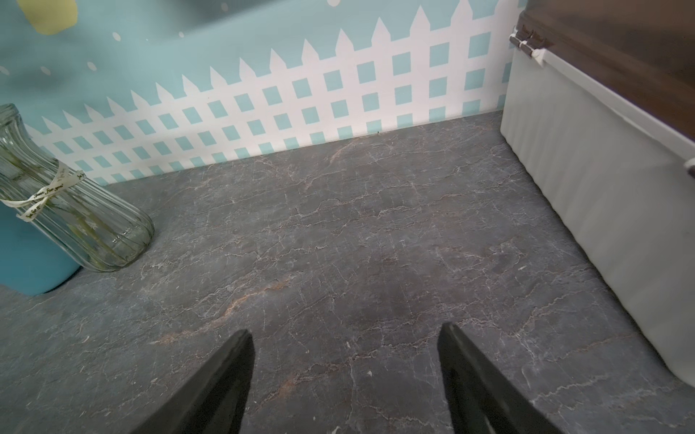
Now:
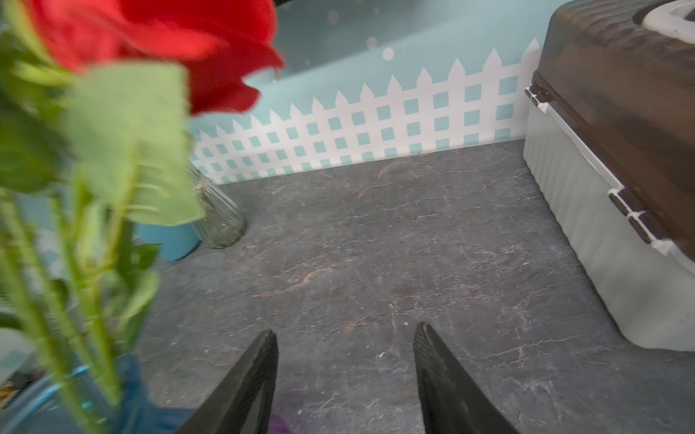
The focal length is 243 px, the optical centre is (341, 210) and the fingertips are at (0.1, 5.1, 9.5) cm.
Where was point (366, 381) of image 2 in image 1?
out of view
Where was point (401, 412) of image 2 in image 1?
out of view
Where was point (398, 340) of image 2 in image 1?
[359, 403]
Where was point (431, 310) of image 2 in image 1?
[404, 347]
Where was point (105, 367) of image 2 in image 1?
out of view
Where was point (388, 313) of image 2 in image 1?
[344, 357]
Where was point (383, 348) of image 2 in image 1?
[337, 420]
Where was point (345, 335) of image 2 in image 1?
[281, 399]
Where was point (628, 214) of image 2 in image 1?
out of view
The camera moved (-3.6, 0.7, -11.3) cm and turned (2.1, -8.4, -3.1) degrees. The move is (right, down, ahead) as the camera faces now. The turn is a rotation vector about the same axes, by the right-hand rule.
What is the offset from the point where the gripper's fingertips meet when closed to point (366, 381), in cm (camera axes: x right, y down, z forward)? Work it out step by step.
Same point in image 1: out of view, so can't triangulate
Depth ~ 29.0 cm
Right of the camera ~ 3.0 cm
Down from the camera ~ 19.1 cm
Offset = (right, down, depth) - fingertips = (3.0, 19.1, 29.0) - (0.1, 5.1, 9.5) = (2.9, 14.0, 19.5) cm
Between the fingers? no
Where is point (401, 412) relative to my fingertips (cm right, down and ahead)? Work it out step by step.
Same point in image 1: out of view, so can't triangulate
Depth ~ 26.0 cm
Right of the camera ~ 6.4 cm
Down from the camera ~ 20.3 cm
Offset = (right, down, depth) - fingertips = (6.4, 20.3, 26.0) - (0.1, 5.1, 9.5) = (6.3, 15.2, 16.5) cm
Between the fingers? no
